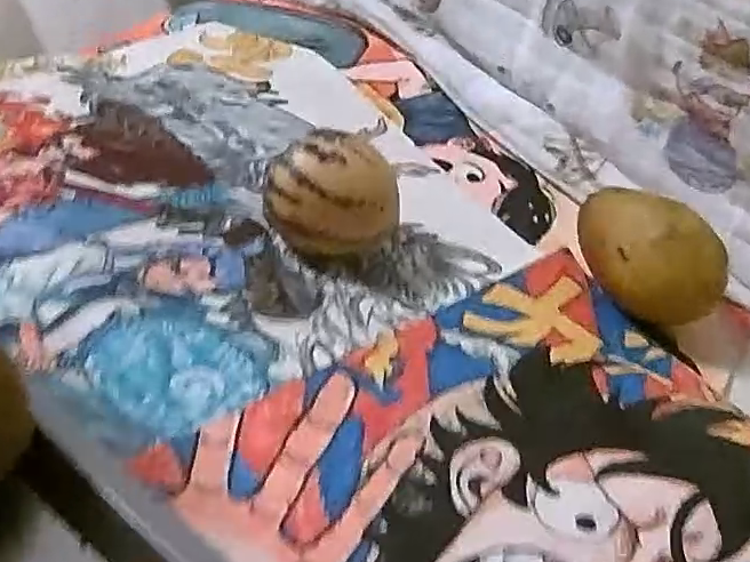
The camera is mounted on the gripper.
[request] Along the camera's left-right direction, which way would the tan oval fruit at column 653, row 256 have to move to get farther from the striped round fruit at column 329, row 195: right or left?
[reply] right
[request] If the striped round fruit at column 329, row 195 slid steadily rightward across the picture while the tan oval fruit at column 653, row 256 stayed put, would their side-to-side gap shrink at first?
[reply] yes
